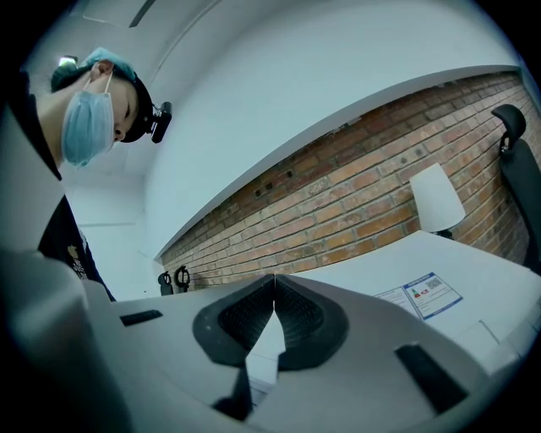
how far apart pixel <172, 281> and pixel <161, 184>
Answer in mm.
Approximately 1305 millimeters.
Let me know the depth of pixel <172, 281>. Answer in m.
Approximately 1.382 meters.
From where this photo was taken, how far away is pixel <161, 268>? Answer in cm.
Approximately 165.6 centimeters.
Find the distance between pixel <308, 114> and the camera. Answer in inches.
Approximately 15.0 inches.
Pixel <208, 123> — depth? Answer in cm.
Approximately 68.8 centimeters.
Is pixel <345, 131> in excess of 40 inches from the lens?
No.
